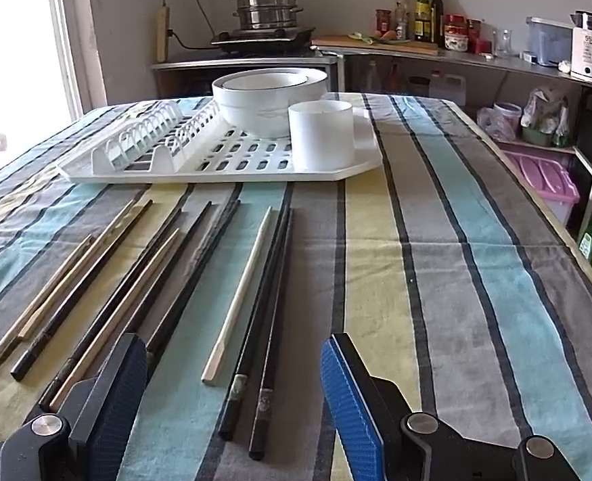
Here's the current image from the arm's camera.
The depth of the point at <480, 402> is 19.5 centimetres.
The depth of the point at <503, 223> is 35.1 centimetres.
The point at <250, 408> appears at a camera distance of 19.7 centimetres.
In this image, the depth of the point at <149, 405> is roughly 19.6 centimetres.
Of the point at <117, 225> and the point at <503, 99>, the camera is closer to the point at <117, 225>.
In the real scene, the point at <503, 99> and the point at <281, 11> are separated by 99.5 centimetres, point to point.
